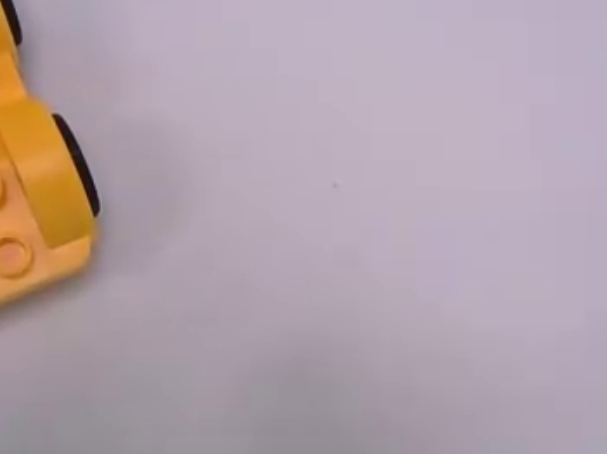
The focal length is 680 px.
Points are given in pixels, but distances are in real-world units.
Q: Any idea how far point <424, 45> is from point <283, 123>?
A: 0.056 m
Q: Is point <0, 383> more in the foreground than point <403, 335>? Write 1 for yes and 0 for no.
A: 1
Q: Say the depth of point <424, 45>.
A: 0.216 m
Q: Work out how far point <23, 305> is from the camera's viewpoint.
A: 0.163 m
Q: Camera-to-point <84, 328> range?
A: 0.167 m
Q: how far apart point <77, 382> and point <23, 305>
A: 0.023 m
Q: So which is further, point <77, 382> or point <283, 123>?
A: point <283, 123>
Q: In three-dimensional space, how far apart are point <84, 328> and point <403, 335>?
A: 0.086 m
